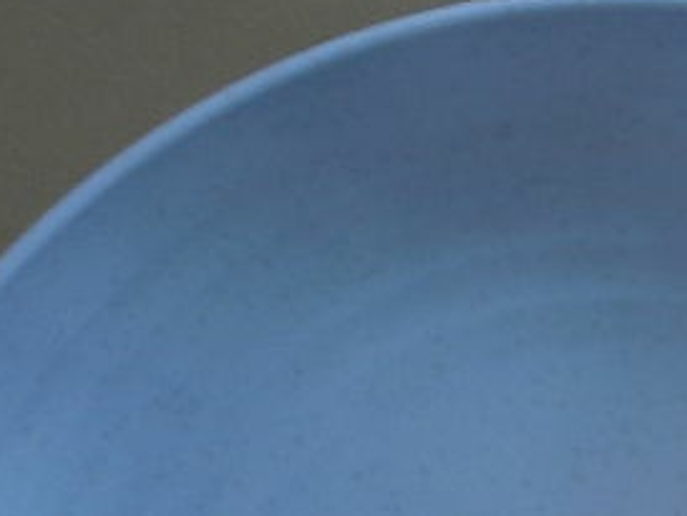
Q: Give me the depth of the spot at pixel x=303, y=109. Answer in a sentence.
A: It's about 161mm away.
Q: From the camera, how far is the spot at pixel x=288, y=237? Tell me briefly.
A: Depth: 170mm.
Q: Depth reading at the spot at pixel x=665, y=343? Tell me briefly.
A: Somewhere near 173mm.
